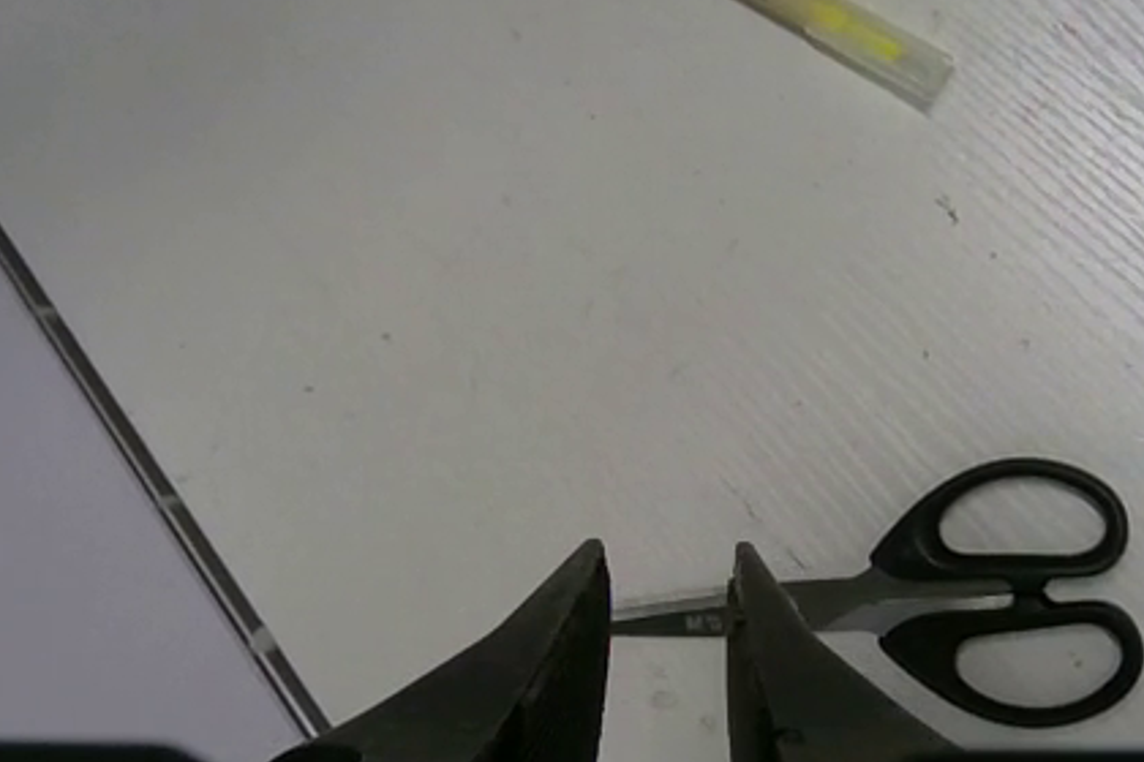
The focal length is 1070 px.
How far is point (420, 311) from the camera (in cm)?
33.2
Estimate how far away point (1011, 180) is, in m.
0.264
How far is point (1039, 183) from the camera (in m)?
0.261
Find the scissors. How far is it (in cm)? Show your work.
Location: (924, 597)
Endpoints: (923, 498), (1067, 723)
Size in pixels = sqrt((1067 - 923)**2 + (723 - 498)**2) = 267 px
Physical size ~ 6.4 cm
Depth = focal length * physical size / size in pixels = 1070 * 6.4 / 267 = 25.6 cm
